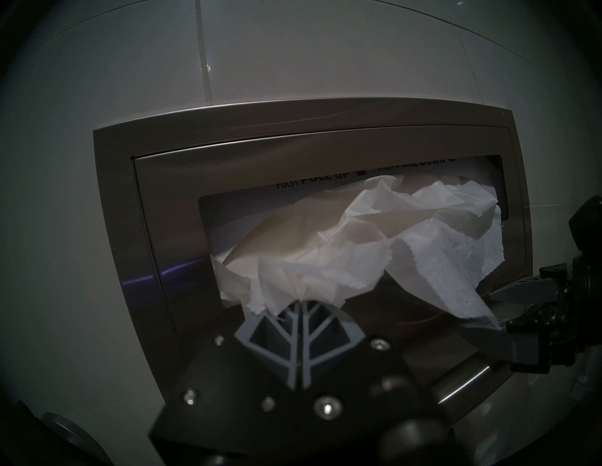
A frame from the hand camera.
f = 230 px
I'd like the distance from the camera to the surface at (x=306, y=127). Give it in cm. about 16.2 cm
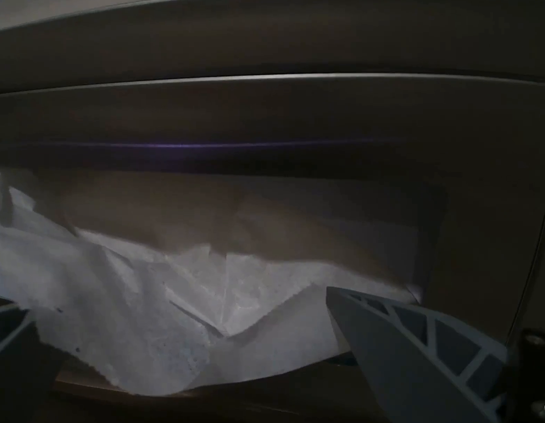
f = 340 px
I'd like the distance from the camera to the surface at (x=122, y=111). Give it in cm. about 11.5 cm
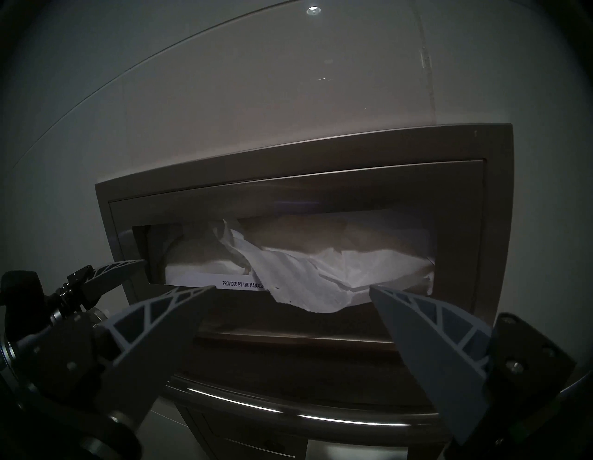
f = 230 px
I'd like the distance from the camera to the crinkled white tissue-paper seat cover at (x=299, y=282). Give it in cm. about 18.4 cm
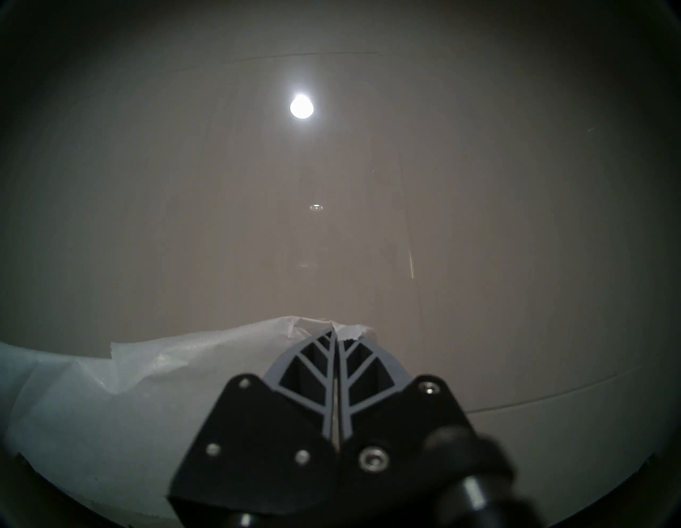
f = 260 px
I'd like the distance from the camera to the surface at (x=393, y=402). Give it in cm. about 6.8 cm
